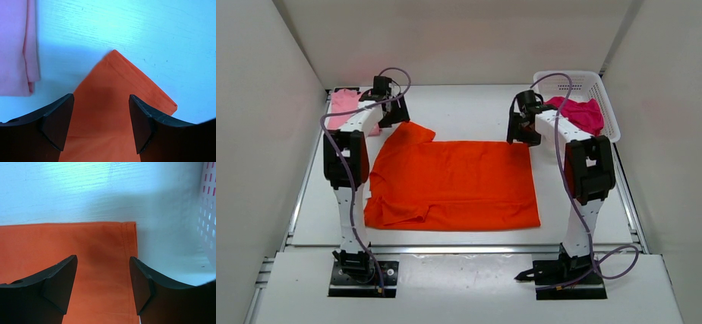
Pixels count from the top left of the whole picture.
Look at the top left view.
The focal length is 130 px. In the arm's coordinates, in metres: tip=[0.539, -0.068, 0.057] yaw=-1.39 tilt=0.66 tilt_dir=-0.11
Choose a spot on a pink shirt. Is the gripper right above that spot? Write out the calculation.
Pink shirt: at (13, 50)
Where the gripper would land: (95, 86)
Error right in the picture ≈ -0.089 m
Error up in the picture ≈ 0.052 m
Picture right, in the arm's axes = (cos(yaw), sin(yaw)) = (cos(-1.39), sin(-1.39)) = (0.180, -0.984)
Picture up, in the arm's axes = (-sin(yaw), cos(yaw)) = (0.984, 0.180)
Move = error right · picture right + error up · picture up = -0.089 · (0.180, -0.984) + 0.052 · (0.984, 0.180) = (0.035, 0.097) m
Target = tip + move = (0.539, -0.068) + (0.035, 0.097) = (0.574, 0.029) m
Length of the move = √(0.035² + 0.097²) = 0.103 m
Lined up (within 0.02 m)? 0.103 ≥ 0.02, so no
